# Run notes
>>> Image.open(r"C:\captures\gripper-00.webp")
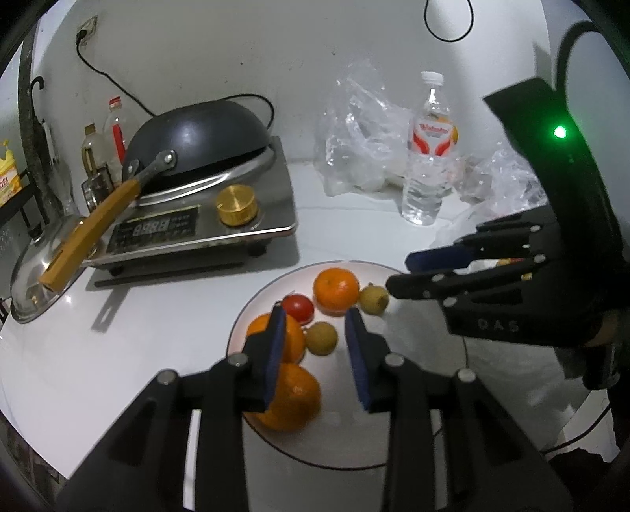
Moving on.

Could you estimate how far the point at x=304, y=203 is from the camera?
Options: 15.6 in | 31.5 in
15.6 in
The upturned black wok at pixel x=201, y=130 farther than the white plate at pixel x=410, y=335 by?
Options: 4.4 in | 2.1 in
4.4 in
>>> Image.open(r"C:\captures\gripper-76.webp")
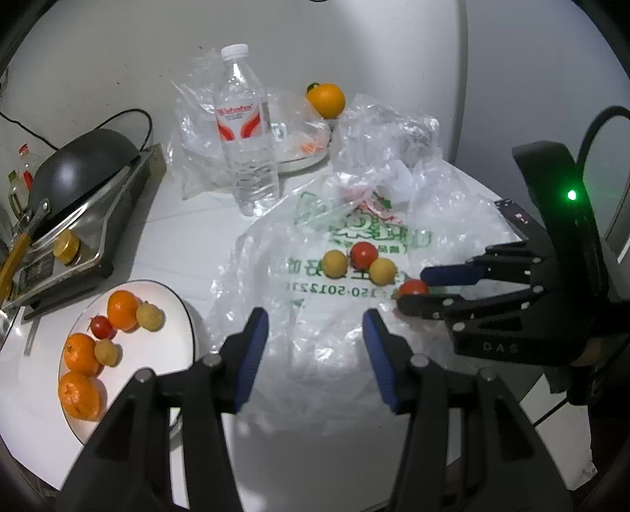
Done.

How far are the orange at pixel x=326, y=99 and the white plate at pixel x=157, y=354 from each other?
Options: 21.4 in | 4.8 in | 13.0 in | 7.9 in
21.4 in
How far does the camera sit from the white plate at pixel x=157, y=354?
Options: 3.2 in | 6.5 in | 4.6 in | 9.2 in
6.5 in
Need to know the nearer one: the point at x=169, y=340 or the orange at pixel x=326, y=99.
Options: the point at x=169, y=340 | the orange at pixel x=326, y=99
the point at x=169, y=340
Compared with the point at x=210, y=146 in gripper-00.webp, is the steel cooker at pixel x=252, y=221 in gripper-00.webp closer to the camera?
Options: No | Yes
Yes
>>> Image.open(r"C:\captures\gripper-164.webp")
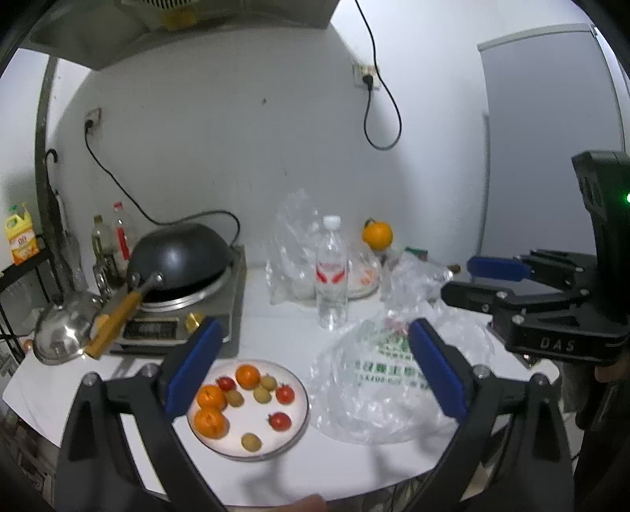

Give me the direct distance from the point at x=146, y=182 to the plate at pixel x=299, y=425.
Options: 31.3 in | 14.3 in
31.3 in
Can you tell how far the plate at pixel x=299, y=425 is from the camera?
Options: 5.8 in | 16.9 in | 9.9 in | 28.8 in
9.9 in
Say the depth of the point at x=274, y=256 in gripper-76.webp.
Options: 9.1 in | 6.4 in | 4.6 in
9.1 in
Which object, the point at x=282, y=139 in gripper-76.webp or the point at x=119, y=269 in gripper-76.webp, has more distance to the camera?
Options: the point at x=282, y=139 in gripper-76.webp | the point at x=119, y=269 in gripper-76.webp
the point at x=282, y=139 in gripper-76.webp
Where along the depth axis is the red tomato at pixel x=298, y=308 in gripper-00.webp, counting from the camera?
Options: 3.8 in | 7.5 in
7.5 in
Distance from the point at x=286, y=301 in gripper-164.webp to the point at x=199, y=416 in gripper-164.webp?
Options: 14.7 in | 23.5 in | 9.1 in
14.7 in
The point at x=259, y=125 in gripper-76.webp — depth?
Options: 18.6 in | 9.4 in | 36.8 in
9.4 in
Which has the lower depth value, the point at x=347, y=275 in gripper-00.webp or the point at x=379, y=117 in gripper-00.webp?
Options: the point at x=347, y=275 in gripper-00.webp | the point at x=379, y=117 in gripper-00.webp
the point at x=347, y=275 in gripper-00.webp
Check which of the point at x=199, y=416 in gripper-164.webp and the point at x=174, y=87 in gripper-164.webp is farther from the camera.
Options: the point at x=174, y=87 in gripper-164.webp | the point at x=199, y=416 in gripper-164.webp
the point at x=174, y=87 in gripper-164.webp
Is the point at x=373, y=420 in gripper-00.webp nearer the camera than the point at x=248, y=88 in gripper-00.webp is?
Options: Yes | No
Yes
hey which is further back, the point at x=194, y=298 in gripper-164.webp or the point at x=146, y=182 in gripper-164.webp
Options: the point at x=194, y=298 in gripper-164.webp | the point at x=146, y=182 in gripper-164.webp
the point at x=146, y=182 in gripper-164.webp
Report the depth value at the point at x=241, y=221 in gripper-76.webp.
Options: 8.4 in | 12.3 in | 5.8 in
12.3 in
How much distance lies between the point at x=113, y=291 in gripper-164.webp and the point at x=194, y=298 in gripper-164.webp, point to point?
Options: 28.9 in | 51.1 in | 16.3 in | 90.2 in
16.3 in
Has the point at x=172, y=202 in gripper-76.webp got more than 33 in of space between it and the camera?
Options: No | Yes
No
